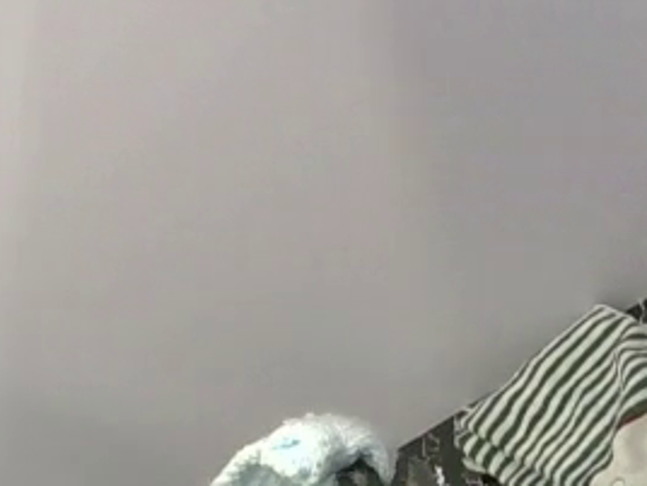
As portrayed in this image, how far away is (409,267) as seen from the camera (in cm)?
91.9

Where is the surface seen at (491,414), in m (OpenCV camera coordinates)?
(0.160, 0.164, 0.884)

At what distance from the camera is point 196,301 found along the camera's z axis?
942 millimetres

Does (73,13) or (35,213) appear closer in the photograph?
(73,13)

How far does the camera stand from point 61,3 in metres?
0.817

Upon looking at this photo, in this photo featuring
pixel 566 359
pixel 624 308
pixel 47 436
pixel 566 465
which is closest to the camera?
pixel 566 465

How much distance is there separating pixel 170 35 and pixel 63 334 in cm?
32.5

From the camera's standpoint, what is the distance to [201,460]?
40.80 inches

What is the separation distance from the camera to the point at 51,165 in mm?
881

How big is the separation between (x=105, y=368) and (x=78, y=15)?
353 millimetres

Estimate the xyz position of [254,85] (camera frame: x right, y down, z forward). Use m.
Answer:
(-0.057, -0.133, 0.843)

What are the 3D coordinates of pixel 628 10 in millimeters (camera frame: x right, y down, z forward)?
(258, -194, 805)

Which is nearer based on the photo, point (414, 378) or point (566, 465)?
point (566, 465)

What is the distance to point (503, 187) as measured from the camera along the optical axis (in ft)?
2.885

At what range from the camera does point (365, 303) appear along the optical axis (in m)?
0.939

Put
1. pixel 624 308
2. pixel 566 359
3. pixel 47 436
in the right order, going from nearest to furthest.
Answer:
pixel 566 359
pixel 624 308
pixel 47 436

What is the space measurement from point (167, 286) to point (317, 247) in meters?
0.152

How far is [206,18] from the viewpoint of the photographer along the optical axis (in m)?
0.819

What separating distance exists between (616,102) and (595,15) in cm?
8.0

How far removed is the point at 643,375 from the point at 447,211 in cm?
23.8

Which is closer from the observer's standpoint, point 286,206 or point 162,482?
point 286,206

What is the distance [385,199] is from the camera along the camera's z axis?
2.912 feet

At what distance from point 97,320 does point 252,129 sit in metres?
0.257
